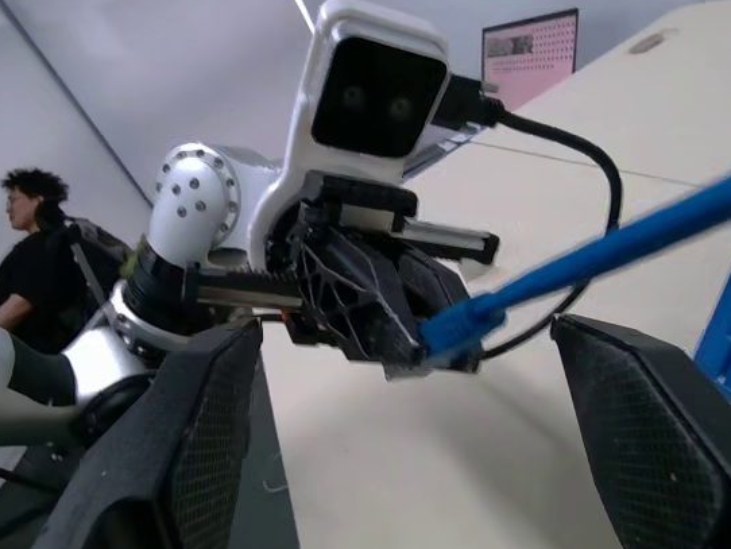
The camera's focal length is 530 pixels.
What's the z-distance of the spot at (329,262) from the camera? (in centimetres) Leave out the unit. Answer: 15.8
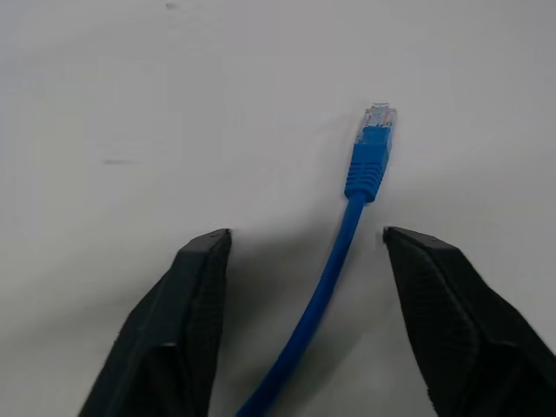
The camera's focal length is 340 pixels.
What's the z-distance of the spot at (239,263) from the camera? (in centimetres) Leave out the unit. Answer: 10.1
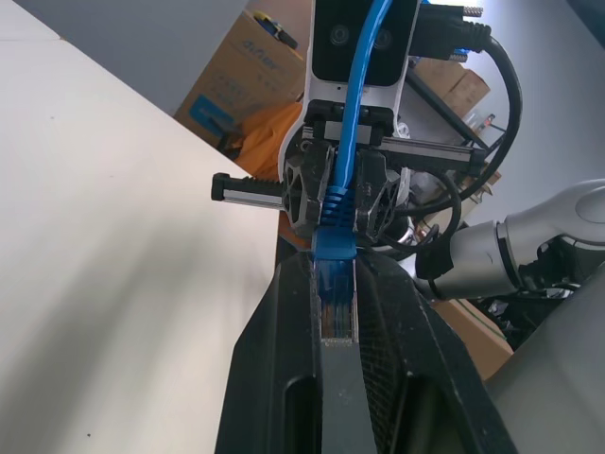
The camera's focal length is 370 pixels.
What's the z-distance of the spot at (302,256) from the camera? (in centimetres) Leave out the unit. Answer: 8.9
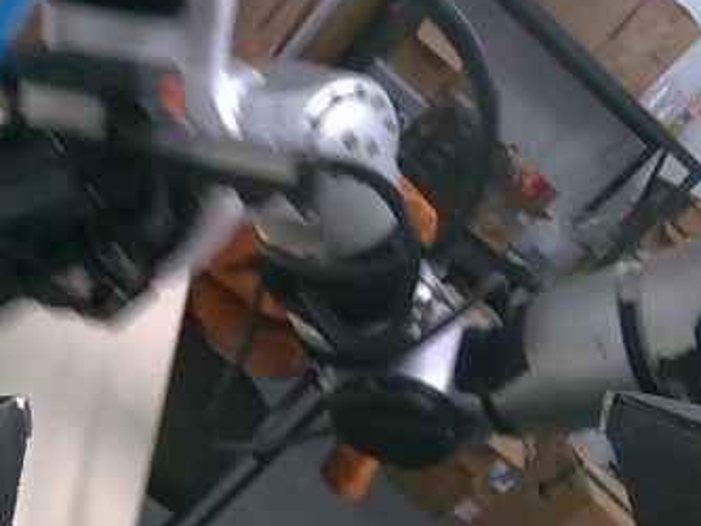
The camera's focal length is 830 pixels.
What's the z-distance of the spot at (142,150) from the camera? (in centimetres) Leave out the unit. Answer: 19.0
